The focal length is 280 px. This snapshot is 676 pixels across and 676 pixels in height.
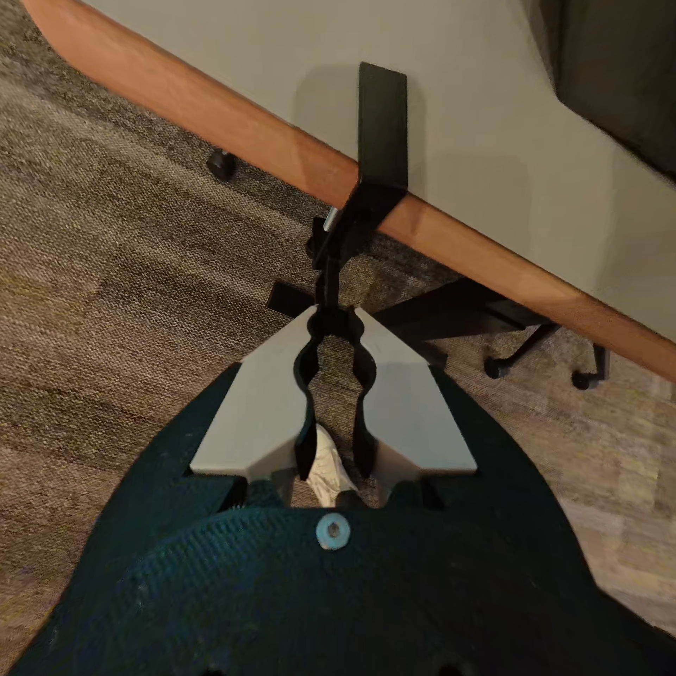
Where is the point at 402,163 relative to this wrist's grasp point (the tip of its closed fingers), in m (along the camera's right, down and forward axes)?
(0.023, -0.047, -0.052)

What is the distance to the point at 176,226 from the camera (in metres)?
0.719

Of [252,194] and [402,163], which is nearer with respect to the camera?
[402,163]

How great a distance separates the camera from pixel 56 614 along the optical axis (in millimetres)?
44

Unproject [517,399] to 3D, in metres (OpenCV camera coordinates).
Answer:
(0.617, 0.211, 0.976)

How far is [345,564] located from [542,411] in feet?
3.993

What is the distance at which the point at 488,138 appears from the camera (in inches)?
4.61

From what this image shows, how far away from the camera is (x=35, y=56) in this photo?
2.173 ft

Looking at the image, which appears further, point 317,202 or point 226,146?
point 317,202

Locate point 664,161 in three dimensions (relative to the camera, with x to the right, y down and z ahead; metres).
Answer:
(0.161, -0.087, 0.140)

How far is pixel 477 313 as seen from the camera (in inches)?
14.04

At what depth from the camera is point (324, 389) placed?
79.1 cm

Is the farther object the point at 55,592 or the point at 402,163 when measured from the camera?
the point at 55,592

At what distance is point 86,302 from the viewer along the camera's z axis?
2.157ft

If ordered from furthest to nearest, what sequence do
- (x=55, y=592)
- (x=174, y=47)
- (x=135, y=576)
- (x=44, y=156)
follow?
1. (x=44, y=156)
2. (x=55, y=592)
3. (x=174, y=47)
4. (x=135, y=576)

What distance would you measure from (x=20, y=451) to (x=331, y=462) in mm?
672

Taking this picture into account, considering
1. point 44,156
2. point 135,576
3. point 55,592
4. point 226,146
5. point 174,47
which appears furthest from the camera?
point 44,156

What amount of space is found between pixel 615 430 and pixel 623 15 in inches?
55.87

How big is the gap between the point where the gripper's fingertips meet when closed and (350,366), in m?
0.670

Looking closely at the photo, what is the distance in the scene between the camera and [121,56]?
92 mm

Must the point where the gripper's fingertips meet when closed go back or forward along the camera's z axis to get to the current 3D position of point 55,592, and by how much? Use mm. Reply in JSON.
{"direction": "forward", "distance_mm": 456}

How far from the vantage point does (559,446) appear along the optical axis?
101.0cm

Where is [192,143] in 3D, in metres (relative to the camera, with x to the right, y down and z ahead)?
(-0.380, -0.508, 0.741)

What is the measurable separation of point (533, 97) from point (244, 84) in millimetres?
124

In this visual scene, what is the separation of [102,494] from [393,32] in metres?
0.901

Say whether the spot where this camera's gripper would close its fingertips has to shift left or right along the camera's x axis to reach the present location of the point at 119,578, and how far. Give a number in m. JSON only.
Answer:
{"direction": "left", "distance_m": 0.037}

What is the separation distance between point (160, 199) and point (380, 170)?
82.1 cm
